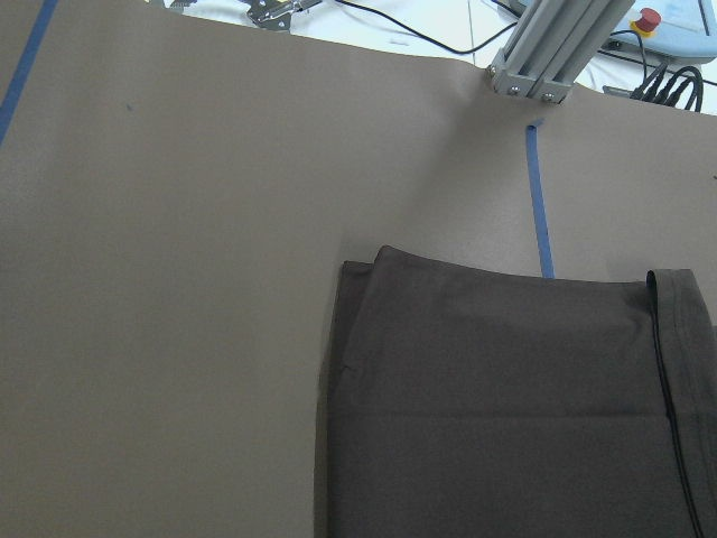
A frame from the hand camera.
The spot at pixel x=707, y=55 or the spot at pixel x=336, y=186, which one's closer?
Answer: spot at pixel x=336, y=186
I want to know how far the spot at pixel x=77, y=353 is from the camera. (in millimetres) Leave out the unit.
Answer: 306
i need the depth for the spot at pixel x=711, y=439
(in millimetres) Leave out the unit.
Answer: 364
